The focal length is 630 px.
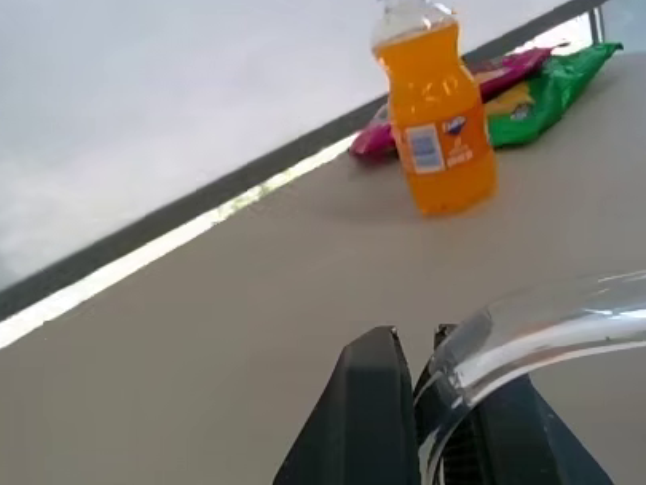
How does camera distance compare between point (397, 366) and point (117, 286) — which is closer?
point (397, 366)

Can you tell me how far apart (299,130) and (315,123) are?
0.025 meters

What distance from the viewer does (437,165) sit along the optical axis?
41.2 cm

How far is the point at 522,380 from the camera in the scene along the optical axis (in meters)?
0.074

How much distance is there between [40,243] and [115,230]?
0.075 m

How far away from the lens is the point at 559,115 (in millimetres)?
527

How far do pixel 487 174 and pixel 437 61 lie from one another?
8.2 centimetres

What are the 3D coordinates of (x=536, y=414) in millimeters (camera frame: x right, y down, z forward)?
(24, 20, 70)

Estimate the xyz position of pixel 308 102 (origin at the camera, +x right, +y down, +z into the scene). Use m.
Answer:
(-0.016, -0.171, 0.804)

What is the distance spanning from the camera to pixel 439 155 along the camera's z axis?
40.8cm

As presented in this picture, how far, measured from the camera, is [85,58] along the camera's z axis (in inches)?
25.87

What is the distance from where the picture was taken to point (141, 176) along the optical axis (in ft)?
2.297

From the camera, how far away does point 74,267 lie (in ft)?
2.182

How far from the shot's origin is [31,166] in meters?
0.643

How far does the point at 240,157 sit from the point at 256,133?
0.036 meters

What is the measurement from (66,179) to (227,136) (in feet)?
0.605

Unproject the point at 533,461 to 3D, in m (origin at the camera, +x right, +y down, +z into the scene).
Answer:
(0.022, 0.023, 0.064)

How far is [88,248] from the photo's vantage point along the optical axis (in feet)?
2.211

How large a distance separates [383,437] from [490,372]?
0.66 inches
